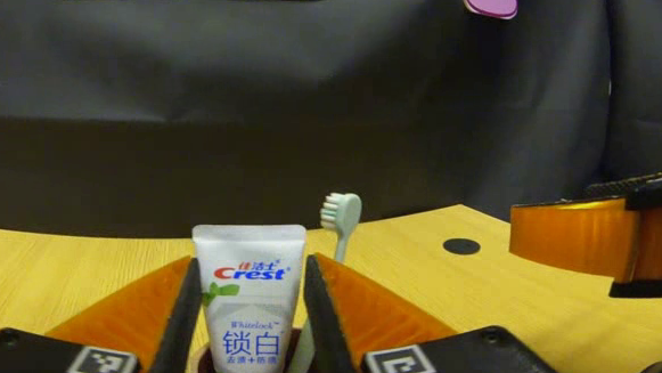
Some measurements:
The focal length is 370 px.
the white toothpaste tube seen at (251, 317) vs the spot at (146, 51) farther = spot at (146, 51)
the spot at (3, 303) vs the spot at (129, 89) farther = spot at (129, 89)
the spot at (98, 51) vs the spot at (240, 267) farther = spot at (98, 51)
